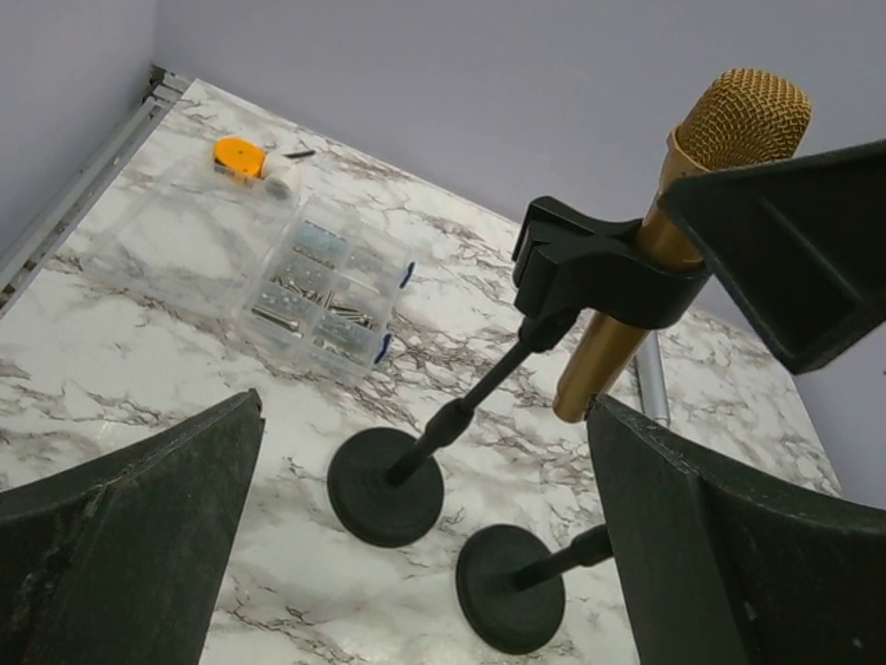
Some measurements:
If someone wants the gripper to back off from the microphone at (749, 118), which way, left or right, should they move it in the camera's view? left
If this photo were rotated a quarter turn clockwise, which part would the microphone at (749, 118) end up in, top or bottom? bottom
